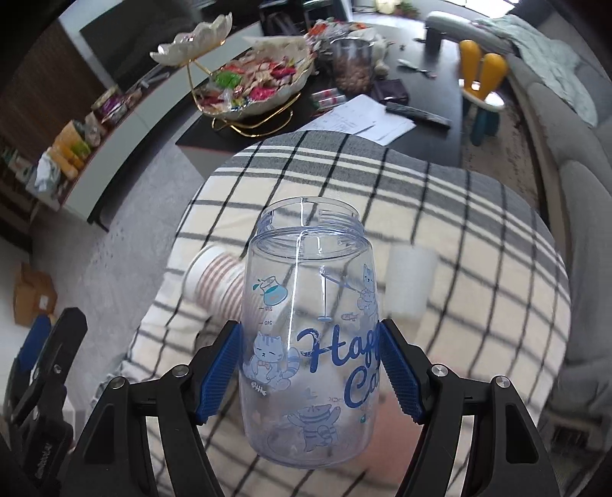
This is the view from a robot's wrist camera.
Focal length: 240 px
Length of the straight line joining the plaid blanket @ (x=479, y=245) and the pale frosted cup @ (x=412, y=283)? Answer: Estimated: 124 millimeters.
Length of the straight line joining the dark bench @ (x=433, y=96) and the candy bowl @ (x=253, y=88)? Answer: Estimated: 463 millimeters.
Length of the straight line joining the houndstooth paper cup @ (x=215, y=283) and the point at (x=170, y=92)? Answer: Estimated: 1544 millimeters.
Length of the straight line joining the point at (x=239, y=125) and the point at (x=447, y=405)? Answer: Estimated: 535 millimeters.
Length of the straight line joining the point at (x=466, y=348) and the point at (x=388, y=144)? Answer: Estimated: 382 millimeters.
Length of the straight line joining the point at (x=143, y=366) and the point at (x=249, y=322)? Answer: Estimated: 274 millimeters.
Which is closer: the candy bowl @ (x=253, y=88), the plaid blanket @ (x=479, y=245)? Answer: I'd say the plaid blanket.
